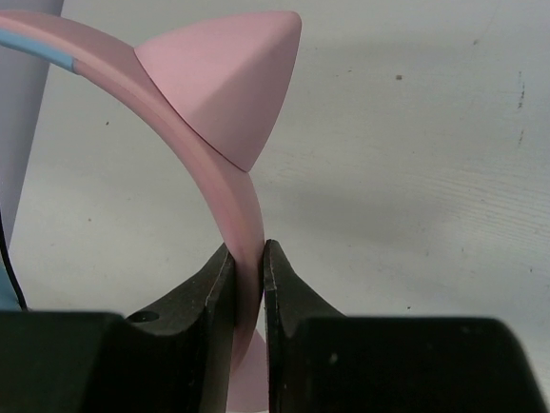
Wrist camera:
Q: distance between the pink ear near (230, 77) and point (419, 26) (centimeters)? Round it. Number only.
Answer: 35
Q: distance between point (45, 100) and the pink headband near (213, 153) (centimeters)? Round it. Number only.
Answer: 81
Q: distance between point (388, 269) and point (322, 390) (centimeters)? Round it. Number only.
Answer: 36
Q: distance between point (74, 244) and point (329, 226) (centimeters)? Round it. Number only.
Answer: 48
